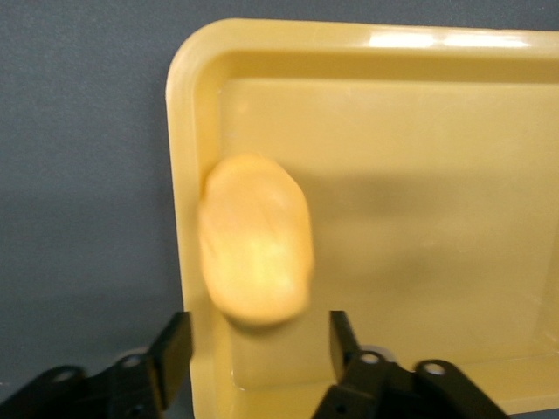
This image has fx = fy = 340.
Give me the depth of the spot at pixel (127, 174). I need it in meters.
0.203 meters
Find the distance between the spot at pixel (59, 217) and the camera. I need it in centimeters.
20.3 centimeters
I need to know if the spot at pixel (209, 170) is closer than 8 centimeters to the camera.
no
